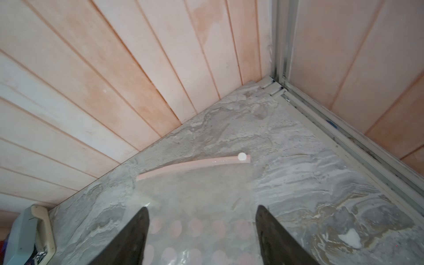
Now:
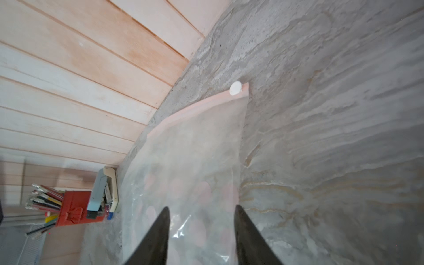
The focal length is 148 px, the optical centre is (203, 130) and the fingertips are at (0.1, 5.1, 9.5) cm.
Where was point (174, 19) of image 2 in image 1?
[183, 99]
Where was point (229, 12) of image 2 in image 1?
[218, 108]
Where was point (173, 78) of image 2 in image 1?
[164, 131]
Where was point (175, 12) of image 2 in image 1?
[185, 94]
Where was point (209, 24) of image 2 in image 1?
[202, 107]
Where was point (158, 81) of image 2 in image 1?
[152, 131]
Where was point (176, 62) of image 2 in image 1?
[172, 122]
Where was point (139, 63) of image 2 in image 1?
[144, 115]
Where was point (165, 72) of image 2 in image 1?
[160, 126]
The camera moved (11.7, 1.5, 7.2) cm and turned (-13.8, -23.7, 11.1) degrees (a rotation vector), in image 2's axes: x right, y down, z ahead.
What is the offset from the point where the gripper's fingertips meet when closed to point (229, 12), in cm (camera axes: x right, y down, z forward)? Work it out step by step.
Same point in image 1: (218, 108)
Lens distortion: small
Corrected for the turn = (218, 108) rotated by (13.8, 23.7, -11.1) degrees = (281, 53)
Disparity in x = 281 − 229 = 52 px
Pixels from centre = 281 − 203 = 78 px
Depth = (focal length × move right − pixels from centre × move ahead) ÷ disparity = (148 × 11.7 − 78 × 7.2) ÷ 52 = (1731.6 − 561.6) ÷ 52 = 1170 ÷ 52 = 22.5 cm
Right of the camera ≈ 4.1 cm
Down from the camera ≈ -16.8 cm
Offset = (right, down, depth) − fingertips = (4.1, -16.8, 22.5) − (0.1, 5.1, 9.5) = (4.0, -21.9, 13.0) cm
Between the fingers? no
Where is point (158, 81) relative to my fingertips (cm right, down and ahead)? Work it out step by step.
Same point in image 1: (152, 131)
Lens distortion: small
Corrected for the turn = (152, 131) rotated by (13.8, 23.7, -11.1) degrees = (212, 99)
Disparity in x = 212 − 158 = 54 px
Pixels from centre = 212 − 203 = 9 px
Depth = (focal length × move right − pixels from centre × move ahead) ÷ disparity = (148 × 11.7 − 9 × 7.2) ÷ 54 = (1731.6 − 64.8) ÷ 54 = 1666.8 ÷ 54 = 30.9 cm
Right of the camera ≈ -9.3 cm
Down from the camera ≈ -9.5 cm
Offset = (right, down, depth) − fingertips = (-9.3, -9.5, 30.9) − (0.1, 5.1, 9.5) = (-9.4, -14.6, 21.4) cm
Between the fingers? no
